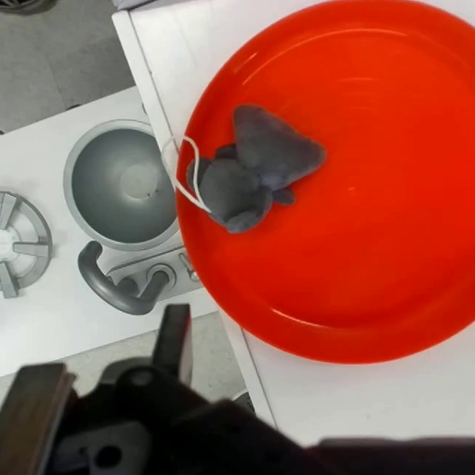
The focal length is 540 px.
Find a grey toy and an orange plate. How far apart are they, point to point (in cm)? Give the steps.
Grey toy: pixel (274, 156), depth ~ 25.8 cm
Orange plate: pixel (369, 268), depth ~ 29.4 cm
Difference in the image plane ~ 7.7 cm
Depth difference = 29.4 - 25.8 = 3.6 cm
Total distance = sqrt(difference in the image plane**2 + depth difference**2) = sqrt(7.7**2 + 3.6**2) = 8.5 cm
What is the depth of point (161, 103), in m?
0.285
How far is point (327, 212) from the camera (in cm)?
29.1
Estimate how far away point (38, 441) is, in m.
0.093
